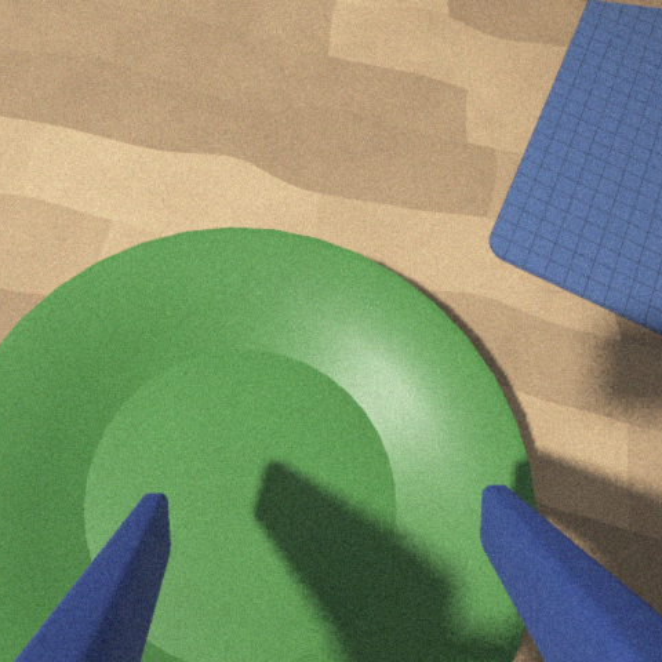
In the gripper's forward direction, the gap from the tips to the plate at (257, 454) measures 59 millimeters.
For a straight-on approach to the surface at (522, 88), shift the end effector 101 millimeters to the right and 124 millimeters up.
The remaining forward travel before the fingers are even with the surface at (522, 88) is 166 millimeters.
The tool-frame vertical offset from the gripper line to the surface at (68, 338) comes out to 30 millimeters up.
